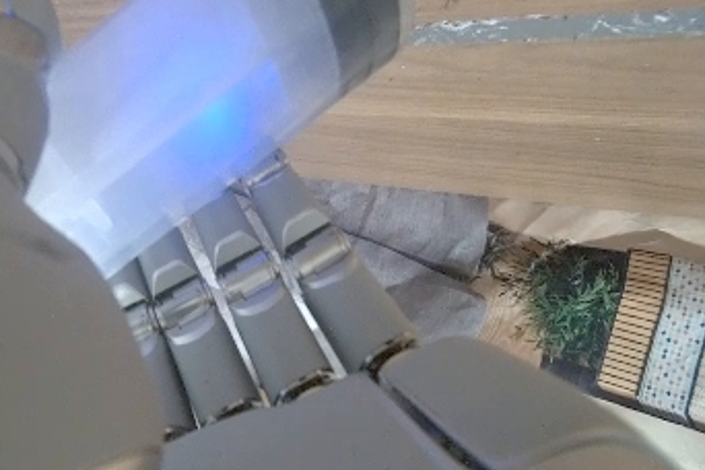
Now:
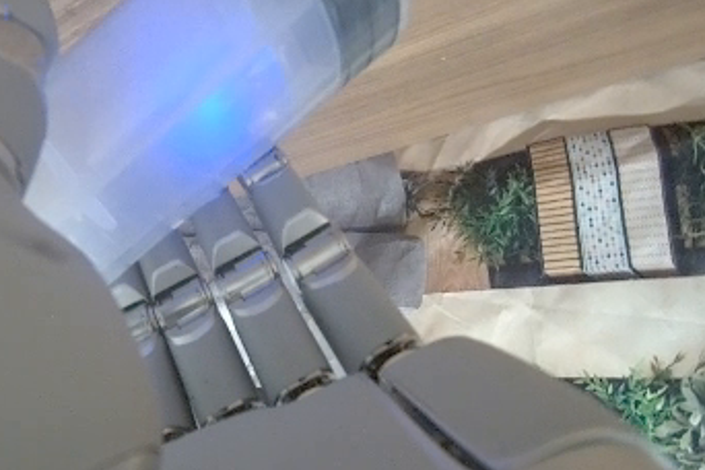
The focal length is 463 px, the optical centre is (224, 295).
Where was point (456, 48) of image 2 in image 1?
[616, 135]
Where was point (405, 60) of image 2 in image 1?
[556, 126]
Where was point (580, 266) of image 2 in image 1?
[635, 392]
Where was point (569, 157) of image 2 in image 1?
[669, 280]
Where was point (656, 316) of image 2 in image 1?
[691, 469]
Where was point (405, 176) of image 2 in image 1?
[491, 228]
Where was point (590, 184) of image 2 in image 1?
[680, 316]
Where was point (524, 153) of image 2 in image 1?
[623, 256]
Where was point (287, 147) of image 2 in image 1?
[387, 156]
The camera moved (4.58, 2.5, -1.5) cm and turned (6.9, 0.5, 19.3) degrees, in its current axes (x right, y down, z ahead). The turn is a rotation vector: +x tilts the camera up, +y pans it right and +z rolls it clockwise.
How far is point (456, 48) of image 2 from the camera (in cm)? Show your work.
Match in image 1: (616, 135)
Lens distortion: small, but non-square pixels can throw off triangulation
Depth: about 33.1 cm
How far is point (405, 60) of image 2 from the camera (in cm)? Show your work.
Match in image 1: (556, 126)
Lens distortion: small, but non-square pixels can throw off triangulation
Depth: about 33.9 cm
